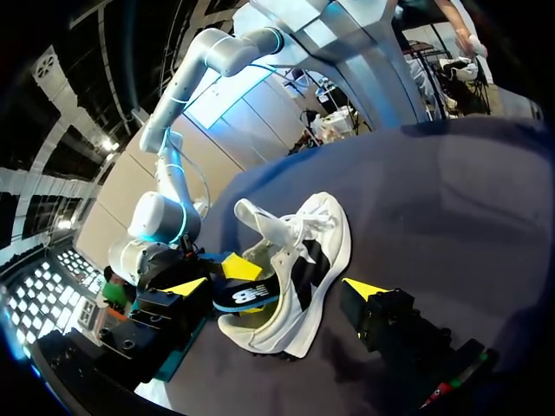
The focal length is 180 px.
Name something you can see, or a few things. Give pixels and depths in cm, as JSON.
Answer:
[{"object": "shoe", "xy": [303, 261], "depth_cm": 21.8}]

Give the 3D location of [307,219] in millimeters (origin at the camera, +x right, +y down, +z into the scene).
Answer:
(41, 9, 238)

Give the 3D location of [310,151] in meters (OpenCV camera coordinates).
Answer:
(0.123, -0.215, 0.611)

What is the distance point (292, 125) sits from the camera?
271.3 cm

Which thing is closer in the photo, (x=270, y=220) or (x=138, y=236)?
(x=270, y=220)

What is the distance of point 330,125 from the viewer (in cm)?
213.3

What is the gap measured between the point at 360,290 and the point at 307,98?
125.17 inches

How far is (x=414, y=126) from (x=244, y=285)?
0.496m

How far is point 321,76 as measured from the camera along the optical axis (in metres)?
2.132

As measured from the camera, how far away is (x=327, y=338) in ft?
0.658

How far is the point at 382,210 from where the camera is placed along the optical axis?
0.899 feet

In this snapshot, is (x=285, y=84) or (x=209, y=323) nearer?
(x=209, y=323)

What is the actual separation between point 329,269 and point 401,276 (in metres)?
0.104

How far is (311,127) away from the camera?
95.50 inches

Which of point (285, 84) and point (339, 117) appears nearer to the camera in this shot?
point (339, 117)

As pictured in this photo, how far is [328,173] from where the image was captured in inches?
17.82

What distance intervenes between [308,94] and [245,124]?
1.214 metres

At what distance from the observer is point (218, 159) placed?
7.015ft
